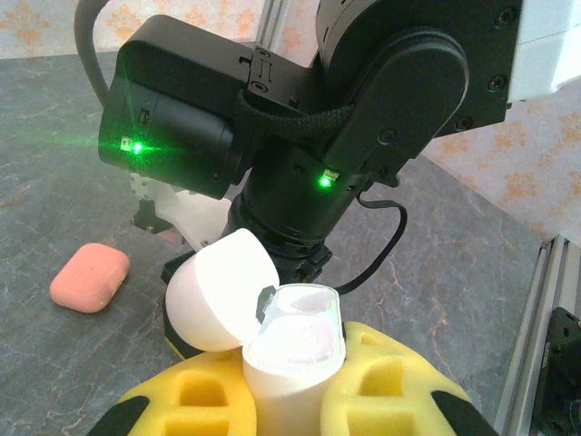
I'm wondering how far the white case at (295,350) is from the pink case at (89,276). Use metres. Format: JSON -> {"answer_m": 0.264}
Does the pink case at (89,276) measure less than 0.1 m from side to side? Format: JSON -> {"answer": true}
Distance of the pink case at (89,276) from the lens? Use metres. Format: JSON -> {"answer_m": 0.282}
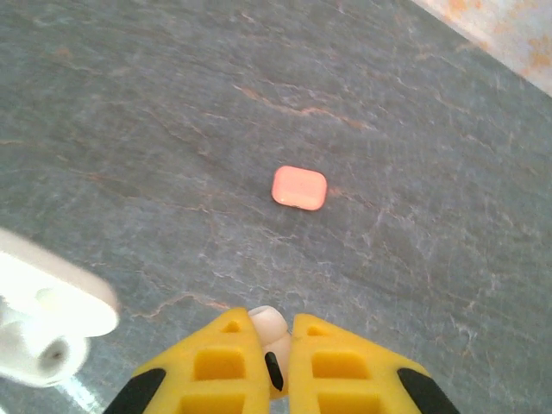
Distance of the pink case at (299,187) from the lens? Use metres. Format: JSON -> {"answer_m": 0.372}
